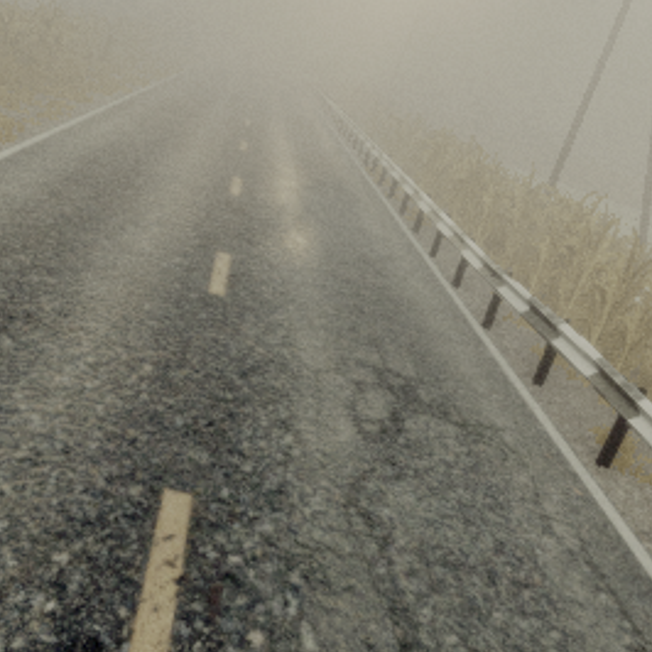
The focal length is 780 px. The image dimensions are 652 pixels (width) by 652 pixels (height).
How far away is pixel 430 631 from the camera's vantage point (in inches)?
167

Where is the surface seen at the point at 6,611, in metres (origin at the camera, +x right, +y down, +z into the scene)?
(-1.47, 1.32, 3.51)

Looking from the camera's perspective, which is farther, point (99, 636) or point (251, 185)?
point (251, 185)

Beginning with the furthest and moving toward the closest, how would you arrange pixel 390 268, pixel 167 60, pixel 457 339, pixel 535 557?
pixel 167 60
pixel 390 268
pixel 457 339
pixel 535 557

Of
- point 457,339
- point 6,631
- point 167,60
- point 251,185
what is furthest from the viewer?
point 167,60

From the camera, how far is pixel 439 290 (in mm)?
12338

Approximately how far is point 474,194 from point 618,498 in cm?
1255

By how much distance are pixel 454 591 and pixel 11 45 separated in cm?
2149

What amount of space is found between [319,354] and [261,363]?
0.88m

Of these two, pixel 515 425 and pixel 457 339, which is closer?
pixel 515 425

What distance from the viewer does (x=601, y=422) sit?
9.21m

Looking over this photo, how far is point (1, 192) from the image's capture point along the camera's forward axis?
10300mm

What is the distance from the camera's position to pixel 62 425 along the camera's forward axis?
518 cm

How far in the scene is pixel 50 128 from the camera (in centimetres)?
1607

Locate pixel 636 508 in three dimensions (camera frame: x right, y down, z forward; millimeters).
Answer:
(2872, 1707, 7146)

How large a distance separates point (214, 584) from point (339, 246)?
9.17m

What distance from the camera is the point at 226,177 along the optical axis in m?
15.5

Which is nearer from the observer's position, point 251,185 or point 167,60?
point 251,185

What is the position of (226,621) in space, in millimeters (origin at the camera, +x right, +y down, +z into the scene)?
(-500, 1493, 3844)
